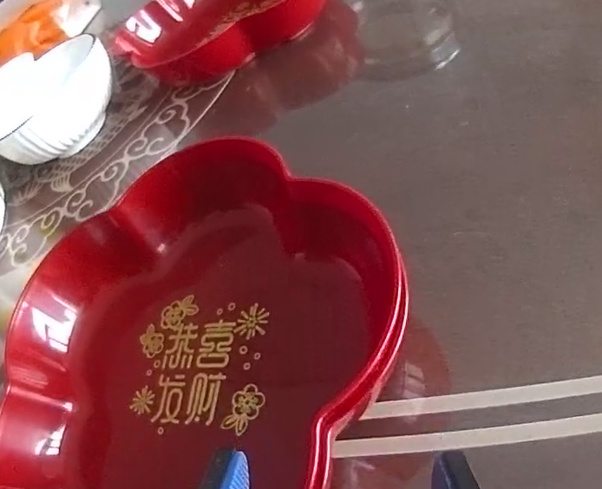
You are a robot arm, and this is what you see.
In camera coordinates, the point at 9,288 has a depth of 32 centimeters.
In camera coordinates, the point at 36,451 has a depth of 19 centimeters.
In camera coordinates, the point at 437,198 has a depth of 22 centimeters.
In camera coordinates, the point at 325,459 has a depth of 14 centimeters.
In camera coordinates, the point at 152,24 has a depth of 40 centimeters.
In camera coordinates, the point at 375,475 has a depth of 17 centimeters.
